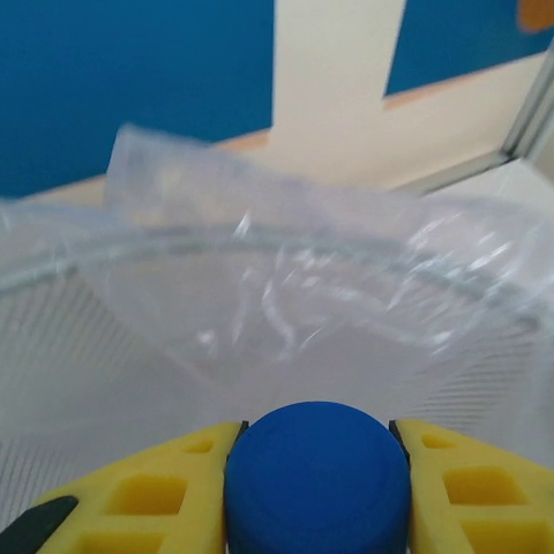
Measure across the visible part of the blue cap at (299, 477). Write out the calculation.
Physical span ~ 2.7 cm
Edges: (225, 477), (409, 477)
Span in pixels = 409 - 225 = 184 px
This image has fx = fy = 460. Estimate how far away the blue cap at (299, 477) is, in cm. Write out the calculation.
Distance from the camera = focal length * physical span / span in pixels = 460 * 2.7 / 184 = 6.8 cm
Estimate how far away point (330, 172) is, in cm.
49.4
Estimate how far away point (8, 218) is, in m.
0.11
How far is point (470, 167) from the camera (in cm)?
61.2
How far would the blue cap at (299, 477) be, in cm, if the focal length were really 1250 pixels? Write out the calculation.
Distance from the camera = focal length * physical span / span in pixels = 1250 * 2.7 / 184 = 18.3 cm
